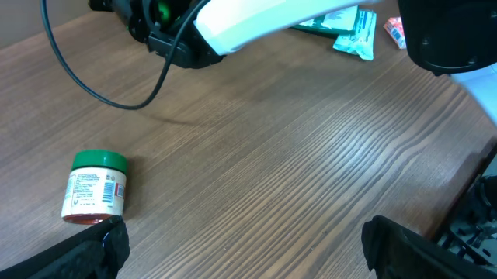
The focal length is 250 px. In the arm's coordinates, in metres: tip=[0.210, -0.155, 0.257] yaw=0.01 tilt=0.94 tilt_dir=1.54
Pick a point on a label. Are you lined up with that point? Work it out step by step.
Label: at (95, 183)
Going straight down, the gripper lands at: (236, 258)
Offset right in the image ≈ -0.173 m
Offset up in the image ≈ 0.078 m
Image right, in the arm's axes = (cos(yaw), sin(yaw)) = (cos(0.01), sin(0.01)) = (1.000, 0.010)
Image up, in the arm's axes = (-sin(yaw), cos(yaw)) = (-0.010, 1.000)
Move = offset right × image right + offset up × image up = -0.173 × (1.000, 0.010) + 0.078 × (-0.010, 1.000) = (-0.174, 0.076) m
Goal = tip + move = (0.210, -0.155) + (-0.174, 0.076) = (0.036, -0.079) m
Distance to move = √((-0.174)² + 0.076²) = 0.190 m
Lined up (within 0.02 m)? 0.190 ≥ 0.02, so no
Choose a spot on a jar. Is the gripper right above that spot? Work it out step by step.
Jar: at (94, 200)
Going straight down, the gripper lands at: (236, 258)
Offset right in the image ≈ -0.170 m
Offset up in the image ≈ 0.057 m
Image right, in the arm's axes = (cos(yaw), sin(yaw)) = (cos(0.01), sin(0.01)) = (1.000, 0.010)
Image up, in the arm's axes = (-sin(yaw), cos(yaw)) = (-0.010, 1.000)
Move = offset right × image right + offset up × image up = -0.170 × (1.000, 0.010) + 0.057 × (-0.010, 1.000) = (-0.171, 0.055) m
Goal = tip + move = (0.210, -0.155) + (-0.171, 0.055) = (0.039, -0.100) m
Distance to move = √((-0.171)² + 0.055²) = 0.180 m
Lined up (within 0.02 m)? 0.180 ≥ 0.02, so no
